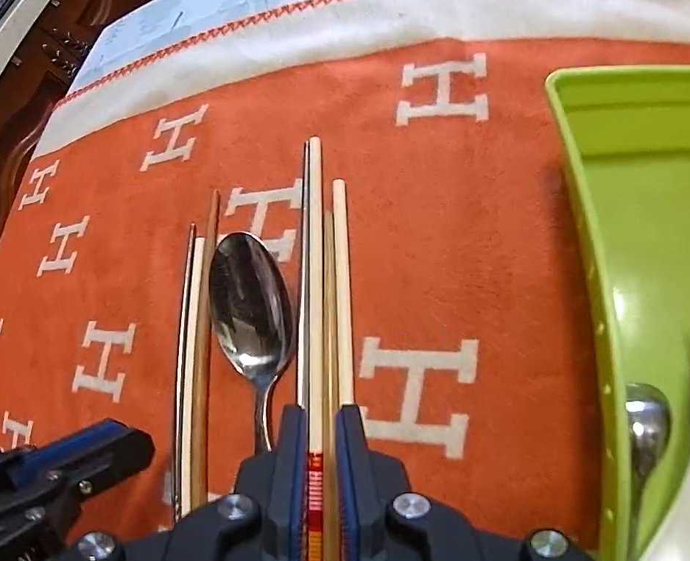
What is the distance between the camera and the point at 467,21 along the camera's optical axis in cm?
22.3

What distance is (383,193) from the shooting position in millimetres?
202

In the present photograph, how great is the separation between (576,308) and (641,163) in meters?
0.074

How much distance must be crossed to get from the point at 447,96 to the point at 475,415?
5.94 inches

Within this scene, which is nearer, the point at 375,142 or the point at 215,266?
the point at 215,266

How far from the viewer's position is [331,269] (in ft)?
0.637

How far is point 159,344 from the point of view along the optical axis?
0.218 m

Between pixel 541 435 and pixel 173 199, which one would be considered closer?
pixel 541 435

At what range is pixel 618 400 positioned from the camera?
10.0cm

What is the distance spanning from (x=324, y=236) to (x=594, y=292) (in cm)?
11.6

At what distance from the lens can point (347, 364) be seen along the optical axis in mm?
176

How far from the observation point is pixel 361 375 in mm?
176

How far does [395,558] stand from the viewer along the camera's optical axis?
0.069 meters

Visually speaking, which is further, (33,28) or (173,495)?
(33,28)

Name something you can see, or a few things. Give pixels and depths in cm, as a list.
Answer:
- chopsticks [335, 309]: 18.7 cm
- green tray [669, 161]: 15.7 cm

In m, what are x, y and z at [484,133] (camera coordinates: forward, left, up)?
(0.195, -0.065, 0.068)

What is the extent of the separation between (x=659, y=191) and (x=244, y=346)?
19.0cm

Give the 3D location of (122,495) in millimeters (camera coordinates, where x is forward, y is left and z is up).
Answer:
(194, 114, -111)
